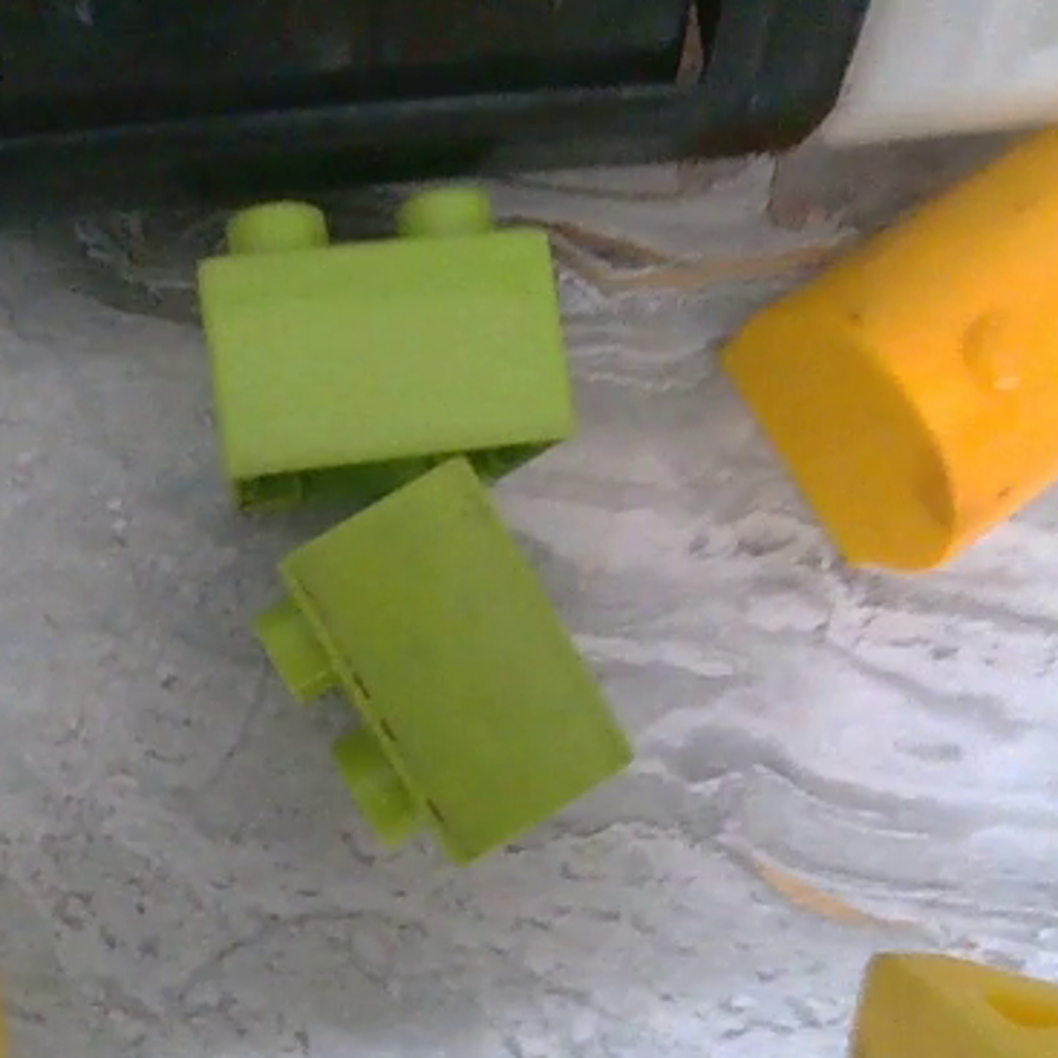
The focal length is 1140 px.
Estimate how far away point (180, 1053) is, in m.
0.126
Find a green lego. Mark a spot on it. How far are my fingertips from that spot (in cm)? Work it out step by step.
Where the fingertips would meet: at (427, 1018), depth ≈ 9.3 cm
Green lego: at (419, 612), depth ≈ 10.0 cm
Ahead = object depth - fingertip depth = 10.0 - 9.3 = 0.7 cm
Right of the fingertips ≈ -0.1 cm
Down from the fingertips ≈ -3.3 cm
Distance = √(ahead² + right² + down²) = √(0.7² + (-0.1)² + (-3.3)²) = 3.4 cm
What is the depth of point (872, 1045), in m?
0.090
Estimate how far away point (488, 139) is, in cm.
10.4
